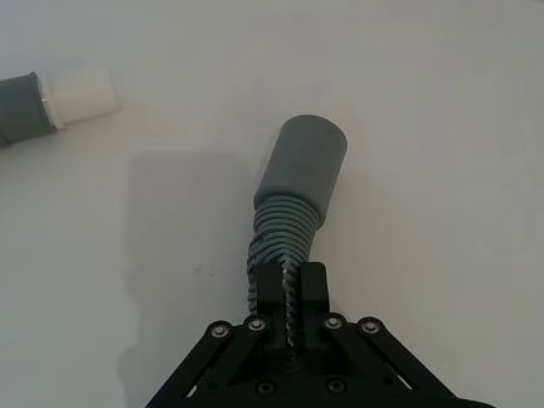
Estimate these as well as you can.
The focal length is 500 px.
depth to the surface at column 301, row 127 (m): 0.18
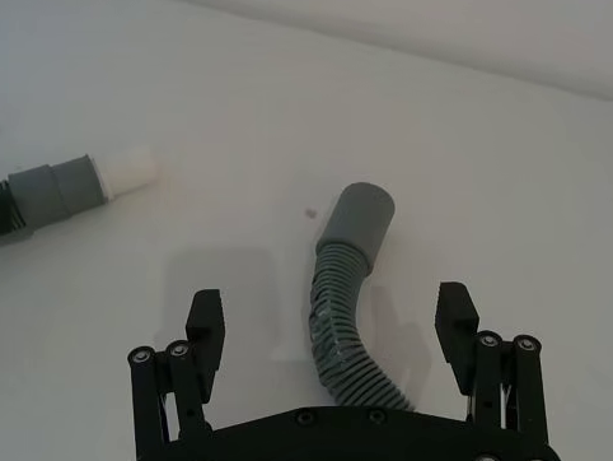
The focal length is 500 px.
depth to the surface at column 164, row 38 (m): 0.35
